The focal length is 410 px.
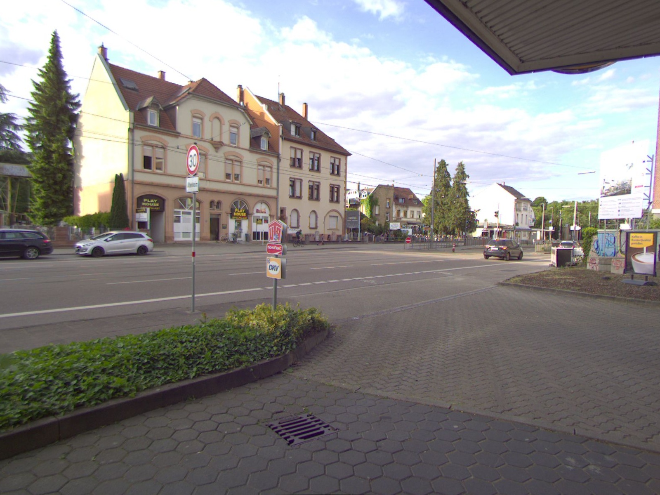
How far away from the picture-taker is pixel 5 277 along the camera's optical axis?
12261 millimetres

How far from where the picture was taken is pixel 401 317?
27.3 ft

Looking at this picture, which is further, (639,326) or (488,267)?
(488,267)

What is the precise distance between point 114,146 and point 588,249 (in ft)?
114

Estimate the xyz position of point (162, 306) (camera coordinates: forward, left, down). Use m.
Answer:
(9.30, 3.85, 1.30)

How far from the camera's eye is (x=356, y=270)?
1763 centimetres

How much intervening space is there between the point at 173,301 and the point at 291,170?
37715 millimetres

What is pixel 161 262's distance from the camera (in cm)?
1802

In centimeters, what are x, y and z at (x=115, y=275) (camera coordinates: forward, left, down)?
(1355, 718, 89)

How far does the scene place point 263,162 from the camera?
4307cm

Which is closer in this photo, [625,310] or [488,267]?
[625,310]

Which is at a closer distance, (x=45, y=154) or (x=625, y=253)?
(x=625, y=253)

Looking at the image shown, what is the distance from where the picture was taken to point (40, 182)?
38.7 m

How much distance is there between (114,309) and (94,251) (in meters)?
18.0

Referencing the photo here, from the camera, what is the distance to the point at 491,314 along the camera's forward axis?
8374 millimetres

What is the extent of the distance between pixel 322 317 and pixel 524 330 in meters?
3.69

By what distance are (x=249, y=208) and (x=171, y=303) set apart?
109 feet

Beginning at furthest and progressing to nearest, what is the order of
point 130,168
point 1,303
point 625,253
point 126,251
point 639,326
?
point 130,168 → point 126,251 → point 625,253 → point 1,303 → point 639,326

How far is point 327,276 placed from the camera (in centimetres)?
1500

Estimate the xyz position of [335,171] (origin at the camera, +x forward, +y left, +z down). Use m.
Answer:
(52.67, -0.72, -9.42)

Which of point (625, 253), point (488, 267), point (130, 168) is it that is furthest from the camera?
point (130, 168)

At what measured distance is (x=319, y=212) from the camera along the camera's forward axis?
165ft

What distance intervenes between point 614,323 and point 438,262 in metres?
15.9
